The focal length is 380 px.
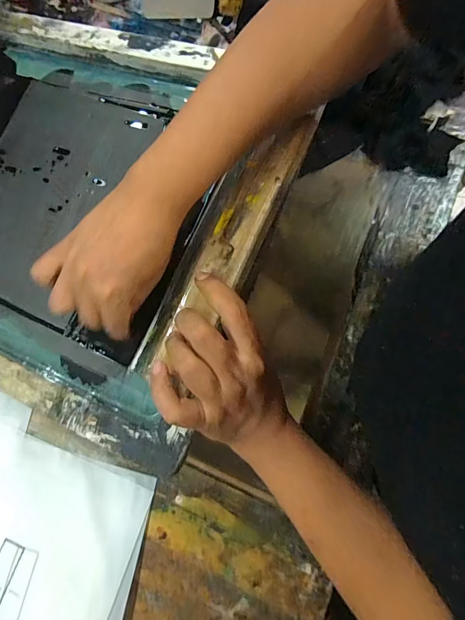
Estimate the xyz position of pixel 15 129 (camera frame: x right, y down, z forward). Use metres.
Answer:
(-0.270, -0.228, 0.406)

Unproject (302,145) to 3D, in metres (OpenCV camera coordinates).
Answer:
(0.056, -0.142, 0.319)

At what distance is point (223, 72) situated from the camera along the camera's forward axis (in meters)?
0.260

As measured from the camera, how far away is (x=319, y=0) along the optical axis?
24.7 cm

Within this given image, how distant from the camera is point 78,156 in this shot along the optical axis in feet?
1.305

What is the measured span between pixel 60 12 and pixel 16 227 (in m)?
0.342

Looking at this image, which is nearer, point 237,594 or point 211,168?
point 211,168

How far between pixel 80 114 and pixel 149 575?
0.517m

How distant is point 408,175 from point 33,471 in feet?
1.825

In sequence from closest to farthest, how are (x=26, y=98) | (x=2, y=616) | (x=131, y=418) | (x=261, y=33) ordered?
1. (x=261, y=33)
2. (x=131, y=418)
3. (x=2, y=616)
4. (x=26, y=98)

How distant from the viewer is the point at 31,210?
38.9 centimetres

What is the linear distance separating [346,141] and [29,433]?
0.515 meters

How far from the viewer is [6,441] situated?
40.1cm

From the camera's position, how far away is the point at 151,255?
28.7 centimetres

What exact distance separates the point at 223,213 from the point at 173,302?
0.093 meters

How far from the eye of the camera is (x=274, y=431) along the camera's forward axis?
0.333 metres

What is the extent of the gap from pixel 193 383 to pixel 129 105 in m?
0.337

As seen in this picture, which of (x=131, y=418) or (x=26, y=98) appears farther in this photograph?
(x=26, y=98)

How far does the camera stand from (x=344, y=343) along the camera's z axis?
46.3 cm

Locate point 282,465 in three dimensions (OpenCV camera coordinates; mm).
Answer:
(35, 122, 332)

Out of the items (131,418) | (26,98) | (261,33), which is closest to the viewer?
(261,33)

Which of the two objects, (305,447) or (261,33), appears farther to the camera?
(305,447)

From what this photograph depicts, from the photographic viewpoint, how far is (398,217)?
0.479 m
